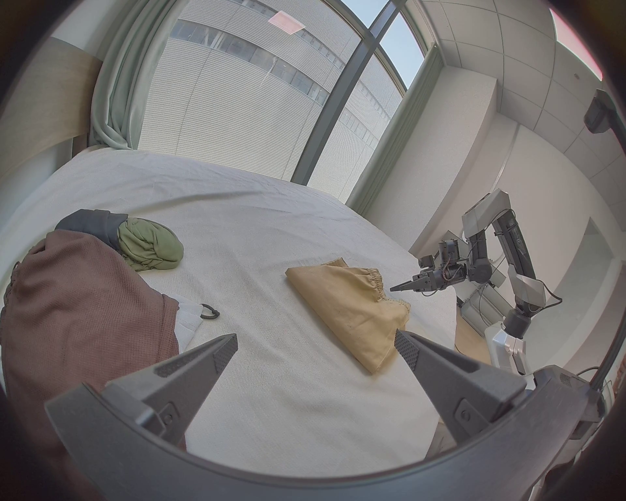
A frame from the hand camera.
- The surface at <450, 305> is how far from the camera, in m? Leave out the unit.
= 0.665
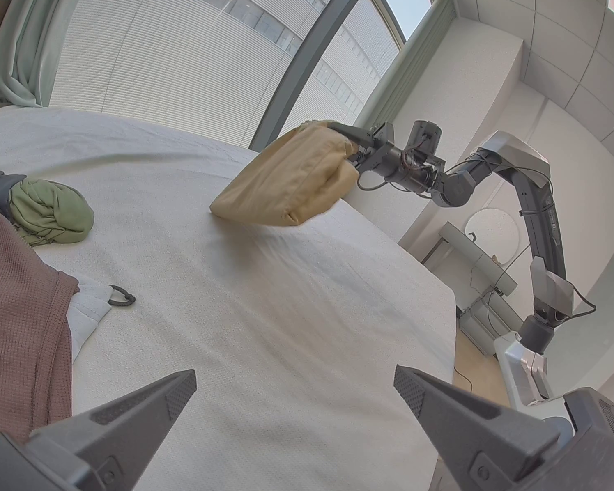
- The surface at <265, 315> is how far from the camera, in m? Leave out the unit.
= 0.258
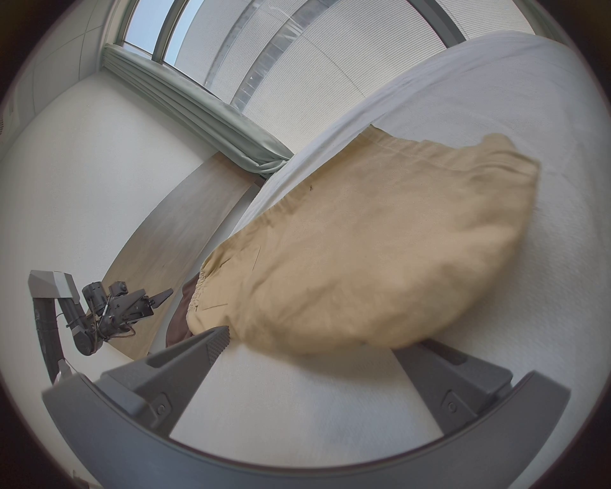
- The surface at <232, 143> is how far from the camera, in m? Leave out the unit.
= 1.035
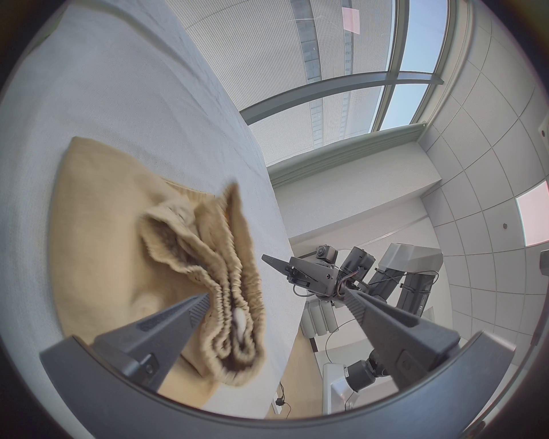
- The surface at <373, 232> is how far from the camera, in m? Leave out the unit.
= 2.307
